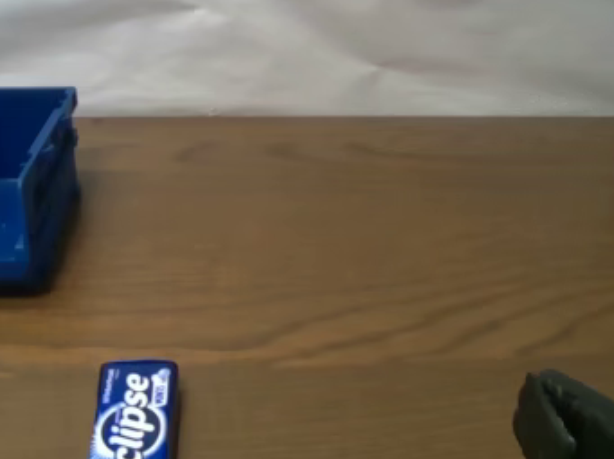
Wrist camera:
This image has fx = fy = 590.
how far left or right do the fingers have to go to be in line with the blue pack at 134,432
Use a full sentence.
The left/right displacement of the blue pack at 134,432 relative to the tool tip is 53 mm to the left.
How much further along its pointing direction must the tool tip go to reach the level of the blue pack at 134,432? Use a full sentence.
To be level with the blue pack at 134,432, the gripper must still advance 103 mm.
